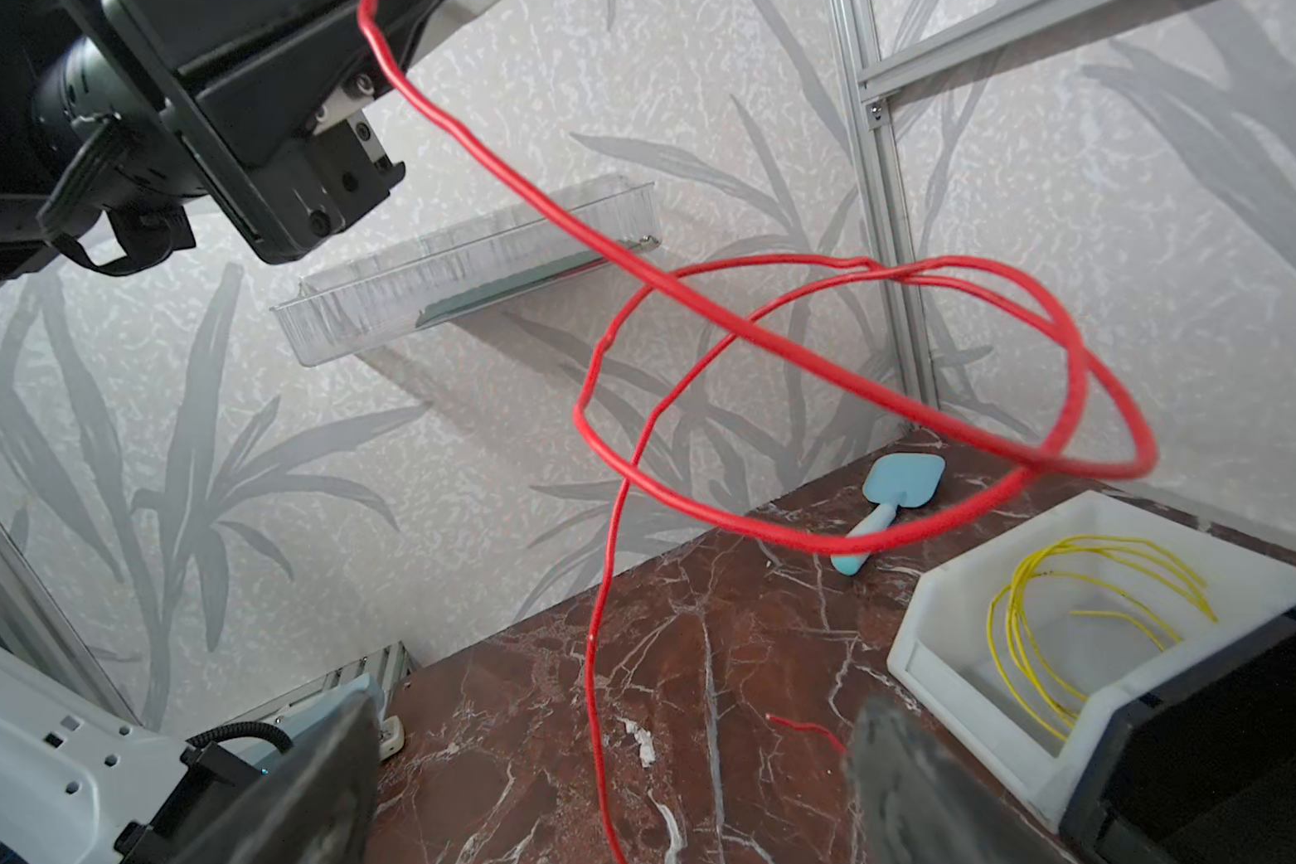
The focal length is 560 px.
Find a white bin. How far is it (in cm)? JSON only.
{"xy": [1102, 656], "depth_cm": 36.9}
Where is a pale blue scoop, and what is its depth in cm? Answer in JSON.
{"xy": [903, 480], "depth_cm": 59.6}
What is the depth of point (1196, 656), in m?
0.28
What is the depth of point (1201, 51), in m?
0.38
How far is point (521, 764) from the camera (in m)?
0.46
